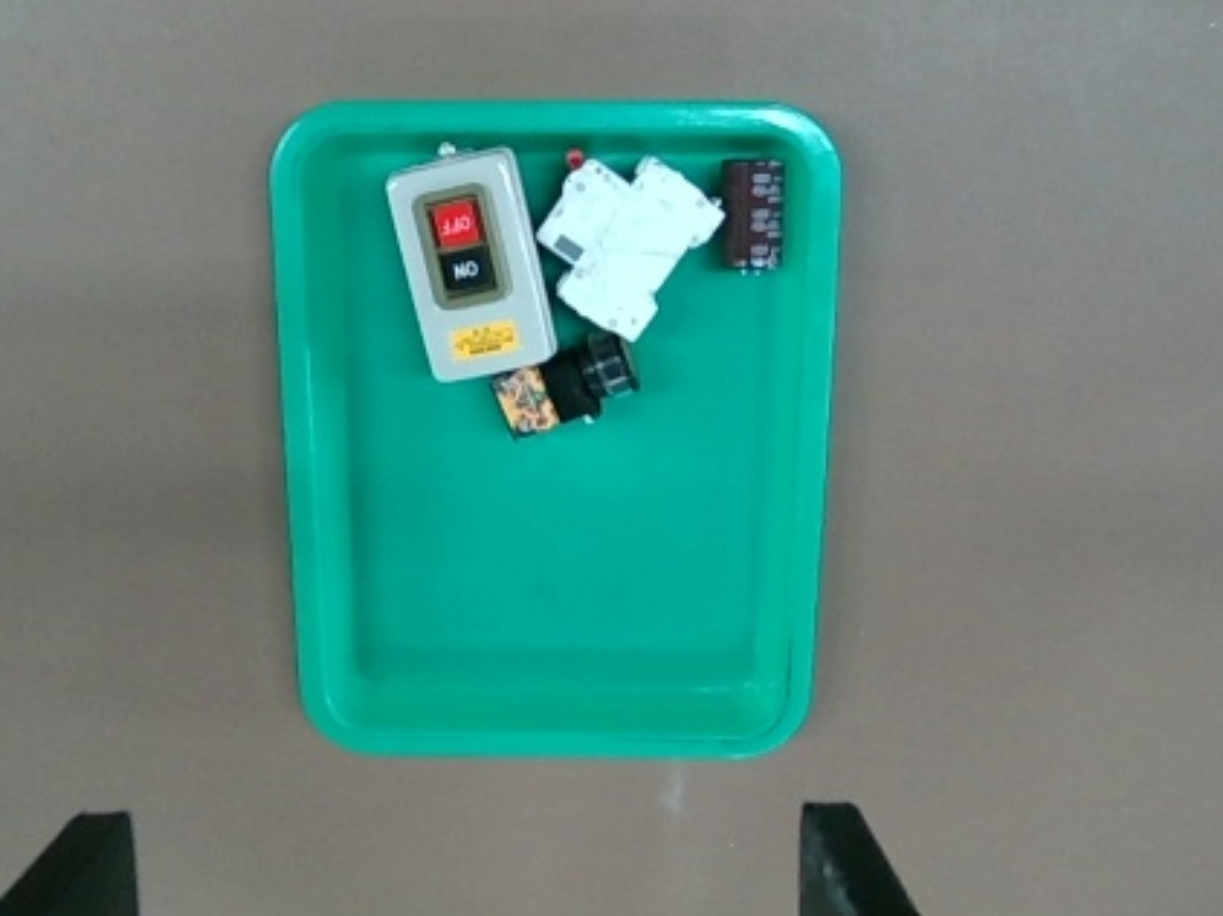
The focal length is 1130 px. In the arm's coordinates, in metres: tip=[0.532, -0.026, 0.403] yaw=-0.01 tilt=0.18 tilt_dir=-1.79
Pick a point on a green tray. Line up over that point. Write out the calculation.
Green tray: at (598, 586)
Going straight down, the gripper lands at: (552, 331)
Error right in the image ≈ 0.020 m
Error up in the image ≈ -0.146 m
Image right, in the arm's axes = (cos(yaw), sin(yaw)) = (cos(-0.01), sin(-0.01)) = (1.000, -0.010)
Image up, in the arm's axes = (-sin(yaw), cos(yaw)) = (0.010, 1.000)
Move = error right × image right + error up × image up = 0.020 × (1.000, -0.010) + (-0.146) × (0.010, 1.000) = (0.019, -0.146) m
New position = tip + move = (0.532, -0.026) + (0.019, -0.146) = (0.551, -0.172) m
Distance to move = √(0.019² + (-0.146)²) = 0.147 m
Already lined up (within 0.02 m)? 0.147 ≥ 0.02, so no
